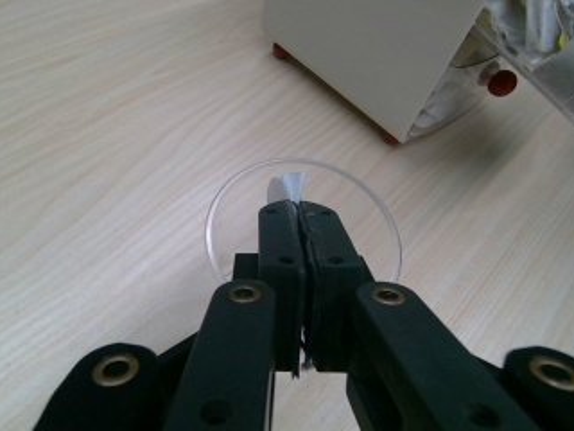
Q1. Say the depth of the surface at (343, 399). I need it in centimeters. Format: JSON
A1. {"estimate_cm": 20.0}

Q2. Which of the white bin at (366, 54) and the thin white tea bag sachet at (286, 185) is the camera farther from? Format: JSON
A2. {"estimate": "white bin"}

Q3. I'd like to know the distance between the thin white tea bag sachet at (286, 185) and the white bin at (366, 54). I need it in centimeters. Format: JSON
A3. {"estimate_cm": 16.4}

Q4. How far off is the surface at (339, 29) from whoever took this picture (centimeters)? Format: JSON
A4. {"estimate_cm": 27.0}

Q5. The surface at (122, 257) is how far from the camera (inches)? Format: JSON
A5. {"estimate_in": 8.7}

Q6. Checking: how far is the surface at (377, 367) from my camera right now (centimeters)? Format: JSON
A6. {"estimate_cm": 6.7}

